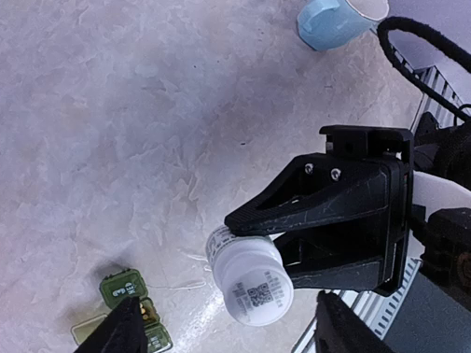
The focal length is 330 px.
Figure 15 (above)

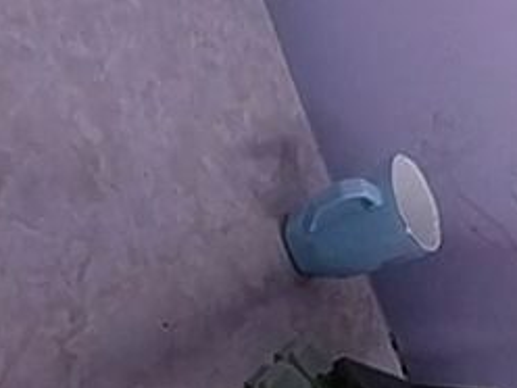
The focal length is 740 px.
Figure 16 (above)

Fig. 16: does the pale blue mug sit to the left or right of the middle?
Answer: Right.
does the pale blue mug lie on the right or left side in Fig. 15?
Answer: Right.
